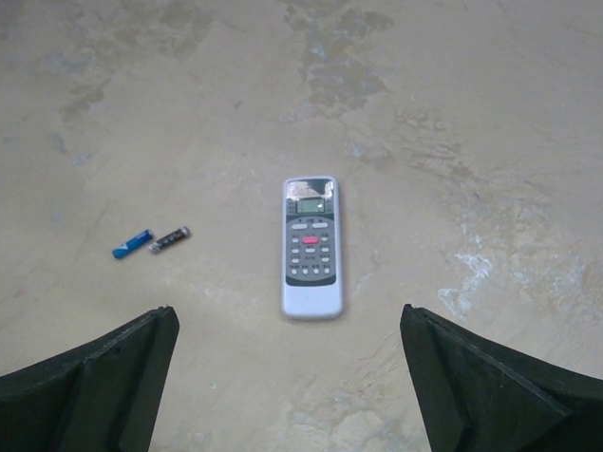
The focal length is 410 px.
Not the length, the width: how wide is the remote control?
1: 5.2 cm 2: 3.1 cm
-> 1
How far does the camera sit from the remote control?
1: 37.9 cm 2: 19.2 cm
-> 1
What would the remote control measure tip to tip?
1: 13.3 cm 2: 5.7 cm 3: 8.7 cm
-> 1
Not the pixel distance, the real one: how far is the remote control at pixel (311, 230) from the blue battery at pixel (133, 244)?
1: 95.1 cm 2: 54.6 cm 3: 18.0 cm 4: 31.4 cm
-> 3
